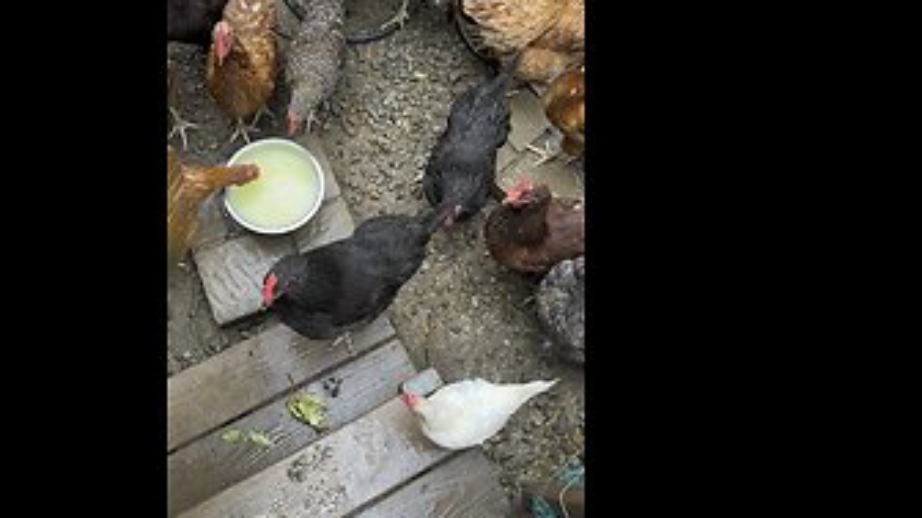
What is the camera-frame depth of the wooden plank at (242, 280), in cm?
285.9
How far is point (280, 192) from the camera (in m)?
2.992
